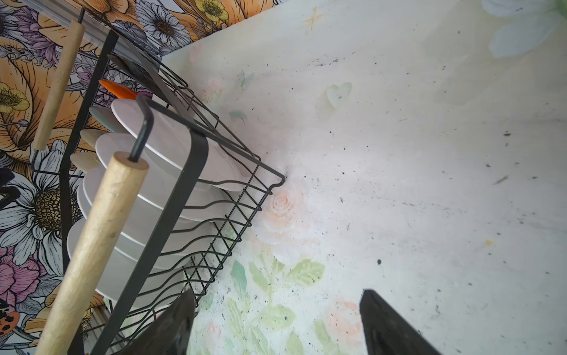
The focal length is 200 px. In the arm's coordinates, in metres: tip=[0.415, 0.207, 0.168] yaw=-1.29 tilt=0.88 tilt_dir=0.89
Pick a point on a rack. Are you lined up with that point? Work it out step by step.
Rack: pixel (171, 215)
Spot straight below the gripper: (355, 263)
Gap right in the picture ≈ -0.105 m
Gap up in the picture ≈ 0.045 m
Picture right, in the arm's axes = (cos(yaw), sin(yaw)) = (cos(-1.29), sin(-1.29)) = (0.277, -0.961)
Picture up, in the arm's axes = (-sin(yaw), cos(yaw)) = (0.961, 0.277)
Move = gap right × picture right + gap up × picture up = -0.105 × (0.277, -0.961) + 0.045 × (0.961, 0.277) = (0.014, 0.113) m
Target = tip + move = (0.415, 0.207) + (0.014, 0.113) = (0.429, 0.320) m
Length of the move = √(0.014² + 0.113²) = 0.114 m
Lined up (within 0.02 m)? 0.114 ≥ 0.02, so no
